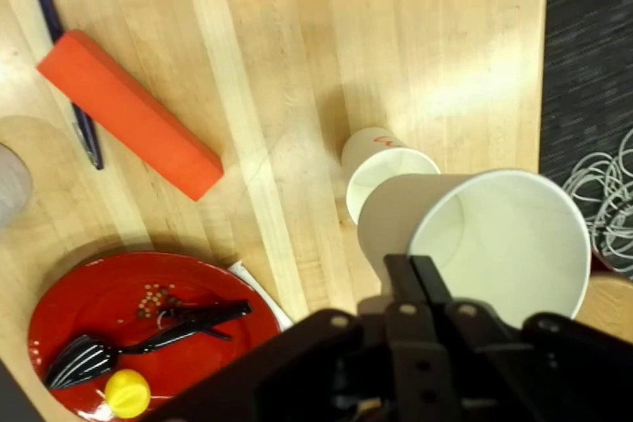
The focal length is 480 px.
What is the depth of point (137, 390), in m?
0.522
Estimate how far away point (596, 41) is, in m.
1.467
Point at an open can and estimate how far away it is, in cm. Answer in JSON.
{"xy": [1, 170], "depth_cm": 38.5}
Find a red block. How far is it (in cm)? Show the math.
Pixel: (131, 115)
Edge pixels: (114, 136), (151, 95)
Size in pixels = sqrt((151 - 114)^2 + (136 - 95)^2) = 55 px
Physical size ≈ 4.3 cm
Depth = focal length * physical size / size in pixels = 480 * 4.3 / 55 = 37.5 cm
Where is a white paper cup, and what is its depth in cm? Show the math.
Pixel: (511, 243)
Edge pixels: (365, 202), (589, 269)
Size in pixels = sqrt((589 - 365)^2 + (269 - 202)^2) = 234 px
Physical size ≈ 10.4 cm
Depth = focal length * physical size / size in pixels = 480 * 10.4 / 234 = 21.3 cm
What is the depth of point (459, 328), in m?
0.119
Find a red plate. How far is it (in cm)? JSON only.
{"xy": [63, 301], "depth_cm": 46.4}
